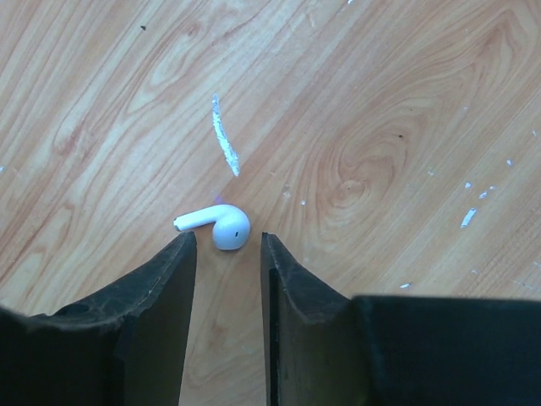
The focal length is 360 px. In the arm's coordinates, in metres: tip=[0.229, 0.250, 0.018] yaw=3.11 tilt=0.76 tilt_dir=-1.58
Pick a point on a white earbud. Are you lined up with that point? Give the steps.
White earbud: at (230, 230)
Going straight down, the gripper lands at: (224, 243)
Offset right in the picture ≈ 0.003 m
Offset up in the picture ≈ 0.006 m
Picture right, in the arm's axes = (cos(yaw), sin(yaw)) = (cos(3.11), sin(3.11)) = (-1.000, 0.032)
Picture up, in the arm's axes = (-sin(yaw), cos(yaw)) = (-0.032, -1.000)
Move = offset right · picture right + offset up · picture up = 0.003 · (-1.000, 0.032) + 0.006 · (-0.032, -1.000) = (-0.003, -0.006) m
Target = tip + move = (0.229, 0.250) + (-0.003, -0.006) = (0.226, 0.244) m
Distance to move = √((-0.003)² + (-0.006)²) = 0.007 m
Lined up (within 0.02 m)? 0.007 < 0.02, so yes
